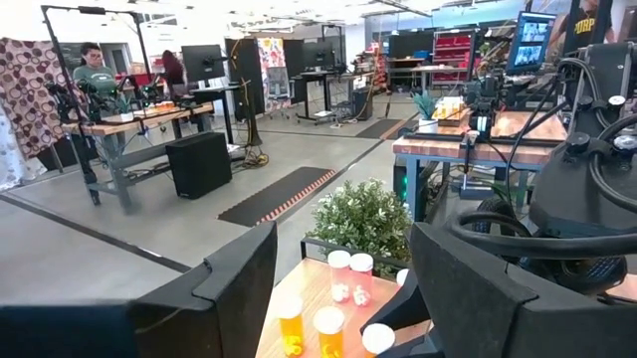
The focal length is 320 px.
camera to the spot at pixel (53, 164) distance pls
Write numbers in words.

Twelve feet.

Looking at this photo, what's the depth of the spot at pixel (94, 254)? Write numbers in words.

Eight feet.

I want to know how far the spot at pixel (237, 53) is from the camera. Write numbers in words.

Thirteen feet.

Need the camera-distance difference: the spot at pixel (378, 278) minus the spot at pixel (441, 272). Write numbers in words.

One foot.

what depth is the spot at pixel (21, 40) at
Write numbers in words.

Eleven feet.

